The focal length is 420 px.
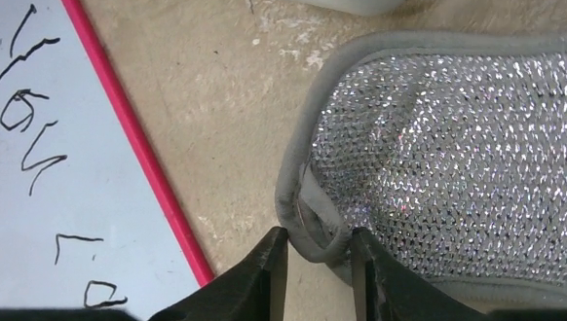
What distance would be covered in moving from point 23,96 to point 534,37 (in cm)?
23.5

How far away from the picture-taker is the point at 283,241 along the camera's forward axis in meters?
0.130

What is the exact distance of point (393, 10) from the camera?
0.150 meters

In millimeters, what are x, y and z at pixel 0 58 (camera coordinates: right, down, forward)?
(-147, -52, 238)

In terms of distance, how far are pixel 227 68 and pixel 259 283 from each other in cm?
11.0

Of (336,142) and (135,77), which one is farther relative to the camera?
(135,77)

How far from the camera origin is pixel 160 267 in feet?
0.636

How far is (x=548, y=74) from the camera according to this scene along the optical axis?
0.401 feet

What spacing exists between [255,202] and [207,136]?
36 millimetres

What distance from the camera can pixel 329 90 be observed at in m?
0.153

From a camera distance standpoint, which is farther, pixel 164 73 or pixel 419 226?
pixel 164 73

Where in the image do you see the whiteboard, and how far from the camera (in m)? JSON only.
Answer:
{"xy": [19, 196], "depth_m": 0.234}

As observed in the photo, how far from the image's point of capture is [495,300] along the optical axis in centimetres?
12.9

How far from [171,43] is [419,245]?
134 mm

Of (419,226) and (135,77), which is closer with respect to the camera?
(419,226)

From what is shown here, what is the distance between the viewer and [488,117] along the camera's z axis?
13.0cm

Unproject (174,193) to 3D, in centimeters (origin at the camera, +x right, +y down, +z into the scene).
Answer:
(-4.8, 1.5, 19.3)

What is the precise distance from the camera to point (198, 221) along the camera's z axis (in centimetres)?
18.8
